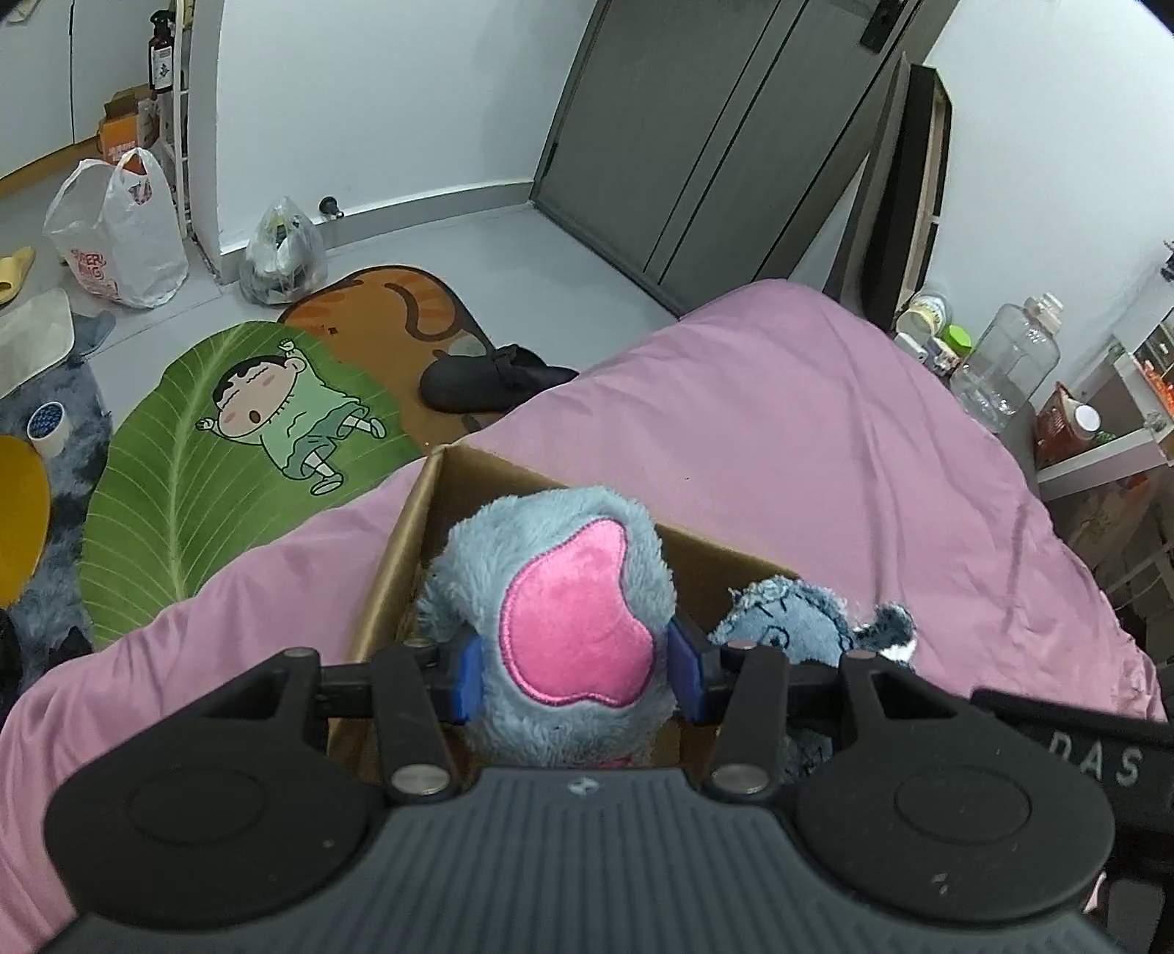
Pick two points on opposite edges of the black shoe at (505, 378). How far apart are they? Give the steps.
Real size ≈ 27.4 cm
Endpoints: (419, 392), (569, 368)
Apparent size = sqrt((569 - 419)^2 + (392 - 368)^2) = 152 px
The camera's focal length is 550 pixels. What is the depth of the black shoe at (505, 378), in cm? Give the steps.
Distance from the camera = focal length * real size / apparent size = 550 * 27.4 / 152 = 99.1 cm
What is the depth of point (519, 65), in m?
1.015
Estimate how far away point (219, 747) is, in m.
0.056
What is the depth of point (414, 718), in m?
0.073
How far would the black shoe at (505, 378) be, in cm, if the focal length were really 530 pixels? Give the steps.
Distance from the camera = focal length * real size / apparent size = 530 * 27.4 / 152 = 95.5 cm
